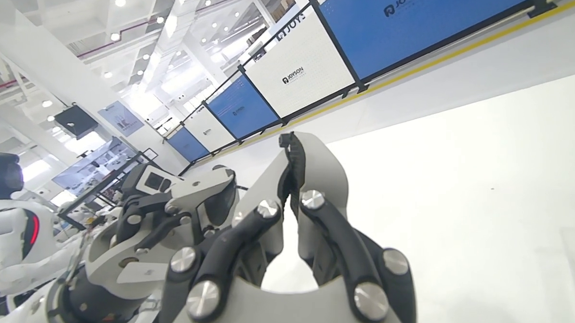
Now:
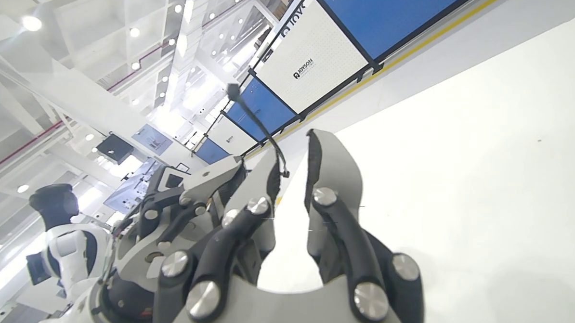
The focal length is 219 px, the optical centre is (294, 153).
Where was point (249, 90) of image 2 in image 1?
[236, 85]
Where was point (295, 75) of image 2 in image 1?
[284, 80]
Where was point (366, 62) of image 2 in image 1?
[353, 80]
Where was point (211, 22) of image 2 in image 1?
[206, 9]
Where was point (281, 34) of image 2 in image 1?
[276, 37]
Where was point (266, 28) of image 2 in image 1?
[261, 27]
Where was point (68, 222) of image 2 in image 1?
[8, 197]
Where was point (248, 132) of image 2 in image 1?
[228, 128]
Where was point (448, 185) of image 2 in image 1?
[416, 216]
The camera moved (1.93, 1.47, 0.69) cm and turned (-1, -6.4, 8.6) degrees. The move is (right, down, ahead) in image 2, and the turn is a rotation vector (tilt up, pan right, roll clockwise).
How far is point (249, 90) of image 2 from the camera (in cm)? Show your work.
Same point in image 1: (236, 85)
Lens distortion: small
Corrected for the turn = (236, 85) rotated by (1, 6.4, -8.6) degrees = (252, 90)
Shift in x = 252 - 249 = 3 px, too small to triangulate
Depth ≈ 323.2 cm
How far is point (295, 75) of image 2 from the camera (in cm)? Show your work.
Same point in image 1: (284, 80)
Lens distortion: small
Corrected for the turn = (284, 80) rotated by (1, 6.4, -8.6) degrees = (297, 76)
Shift in x = 297 - 295 = 2 px, too small to triangulate
Depth ≈ 282.9 cm
